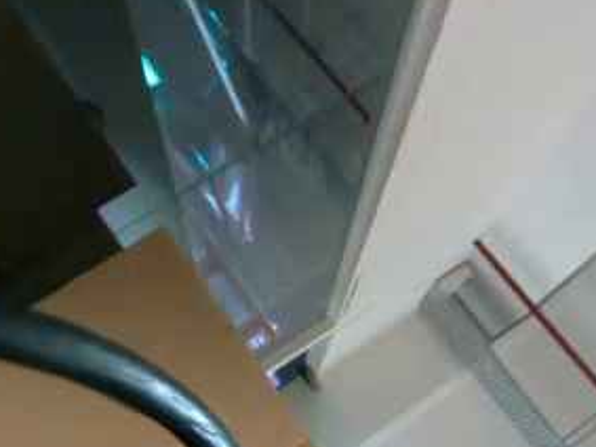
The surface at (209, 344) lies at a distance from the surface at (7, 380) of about 312mm.
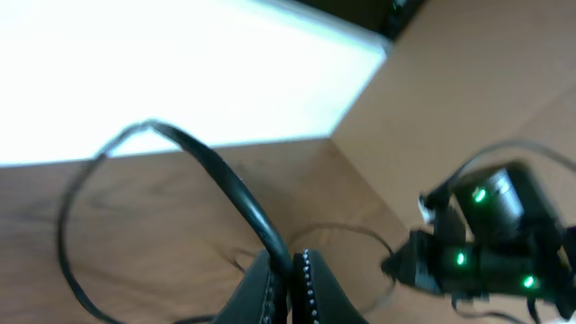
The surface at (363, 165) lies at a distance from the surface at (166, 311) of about 754mm.
